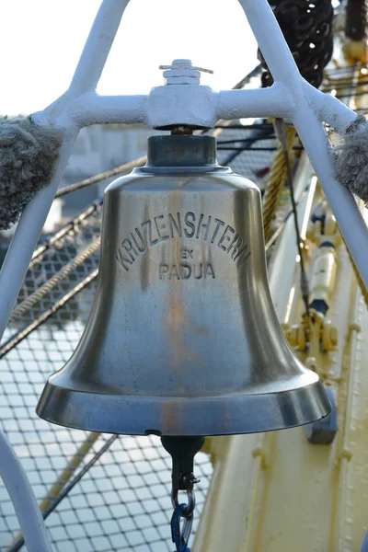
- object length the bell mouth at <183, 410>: 1.3 feet
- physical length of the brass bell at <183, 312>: 1.4 feet
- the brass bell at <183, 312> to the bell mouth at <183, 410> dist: 0.6 feet
